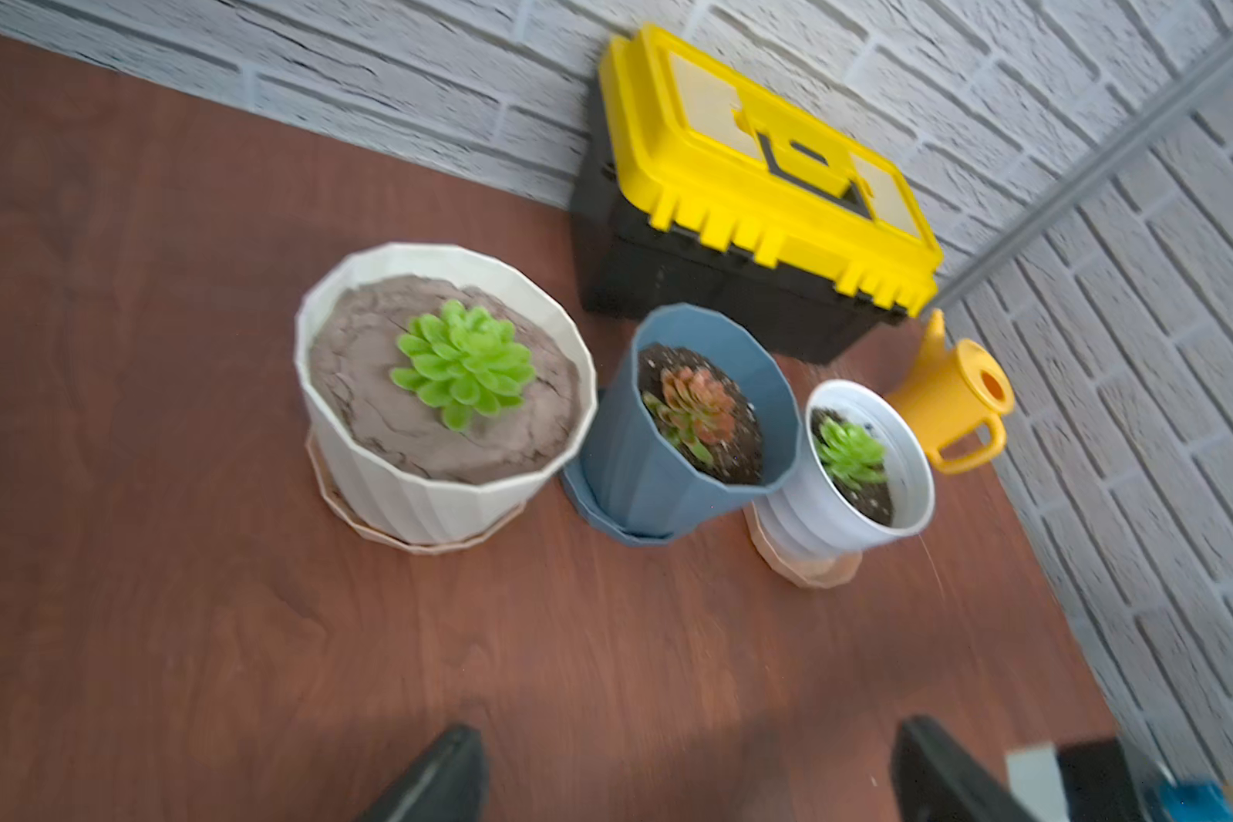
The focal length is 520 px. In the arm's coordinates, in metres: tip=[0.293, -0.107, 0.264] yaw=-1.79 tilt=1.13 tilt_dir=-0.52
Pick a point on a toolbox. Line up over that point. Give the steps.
Toolbox: at (738, 210)
Where the gripper would land: (438, 781)
Offset right in the picture ≈ 0.113 m
Offset up in the picture ≈ 0.370 m
Picture right, in the arm's axes = (cos(yaw), sin(yaw)) = (cos(-1.79), sin(-1.79)) = (-0.217, -0.976)
Picture up, in the arm's axes = (-sin(yaw), cos(yaw)) = (0.976, -0.217)
Move = offset right × picture right + offset up × picture up = 0.113 × (-0.217, -0.976) + 0.370 × (0.976, -0.217) = (0.337, -0.191) m
Target = tip + move = (0.293, -0.107) + (0.337, -0.191) = (0.630, -0.298) m
Length of the move = √(0.337² + (-0.191)²) = 0.387 m
Lined up already (within 0.02 m)? 0.387 ≥ 0.02, so no
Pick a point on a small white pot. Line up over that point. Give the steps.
Small white pot: at (424, 510)
Where the gripper would land: (438, 781)
Offset right in the picture ≈ -0.047 m
Offset up in the picture ≈ 0.102 m
Picture right, in the arm's axes = (cos(yaw), sin(yaw)) = (cos(-1.79), sin(-1.79)) = (-0.217, -0.976)
Picture up, in the arm's axes = (-sin(yaw), cos(yaw)) = (0.976, -0.217)
Move = offset right × picture right + offset up × picture up = -0.047 × (-0.217, -0.976) + 0.102 × (0.976, -0.217) = (0.110, 0.024) m
Target = tip + move = (0.293, -0.107) + (0.110, 0.024) = (0.403, -0.083) m
Length of the move = √(0.110² + 0.024²) = 0.113 m
Lined up already (within 0.02 m)? 0.113 ≥ 0.02, so no
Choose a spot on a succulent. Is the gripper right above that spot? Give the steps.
Succulent: at (470, 372)
Where the gripper would land: (438, 781)
Offset right in the picture ≈ -0.045 m (measured in the arm's xy plane; from this camera angle, the point appears right of the landing spot)
Offset up in the picture ≈ 0.161 m
Picture right, in the arm's axes = (cos(yaw), sin(yaw)) = (cos(-1.79), sin(-1.79)) = (-0.217, -0.976)
Picture up, in the arm's axes = (-sin(yaw), cos(yaw)) = (0.976, -0.217)
Move = offset right × picture right + offset up × picture up = -0.045 × (-0.217, -0.976) + 0.161 × (0.976, -0.217) = (0.167, 0.009) m
Target = tip + move = (0.293, -0.107) + (0.167, 0.009) = (0.460, -0.098) m
Length of the move = √(0.167² + 0.009²) = 0.167 m
Lined up (within 0.02 m)? 0.167 ≥ 0.02, so no
